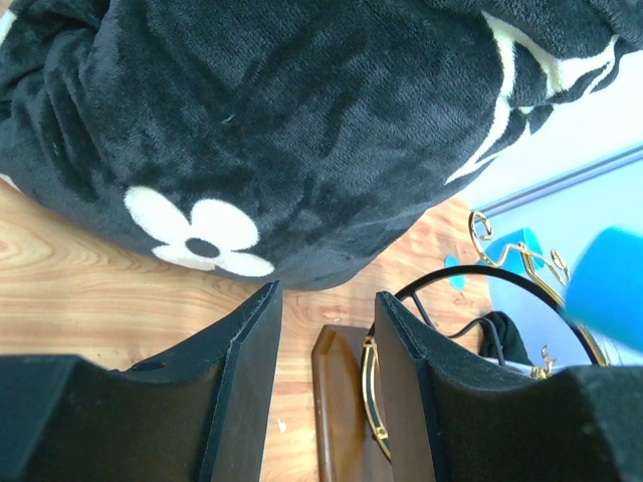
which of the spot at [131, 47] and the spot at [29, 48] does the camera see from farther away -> It's the spot at [29, 48].
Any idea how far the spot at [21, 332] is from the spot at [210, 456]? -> That's roughly 31.1 cm.
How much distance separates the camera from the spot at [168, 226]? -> The spot at [168, 226] sits about 27.2 cm away.
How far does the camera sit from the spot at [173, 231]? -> About 27.5 cm.
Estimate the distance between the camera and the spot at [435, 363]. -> That's 7.7 cm.
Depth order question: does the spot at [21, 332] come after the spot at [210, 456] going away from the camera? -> Yes.
